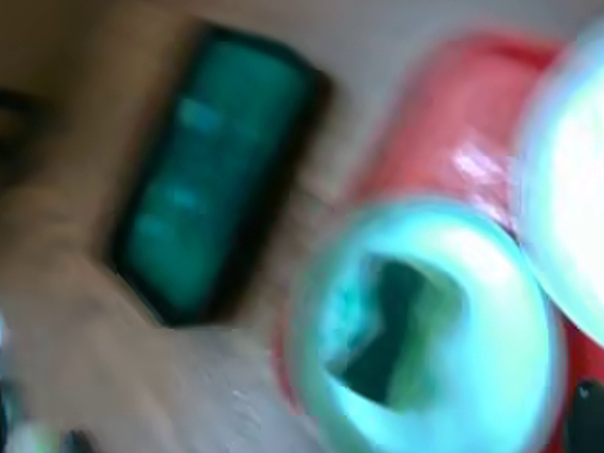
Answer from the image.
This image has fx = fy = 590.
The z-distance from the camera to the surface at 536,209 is 0.34 m.
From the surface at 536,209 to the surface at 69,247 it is 0.56 m.
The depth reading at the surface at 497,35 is 0.38 m.
